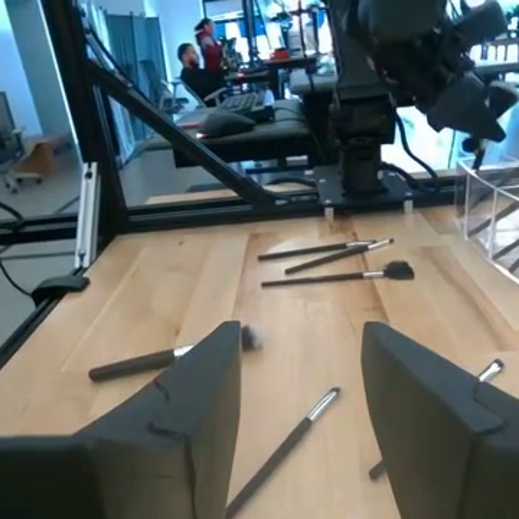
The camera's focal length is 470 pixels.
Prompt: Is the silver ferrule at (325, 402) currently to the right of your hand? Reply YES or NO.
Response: YES

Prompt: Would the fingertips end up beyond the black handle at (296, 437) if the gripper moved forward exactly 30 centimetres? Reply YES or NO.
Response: YES

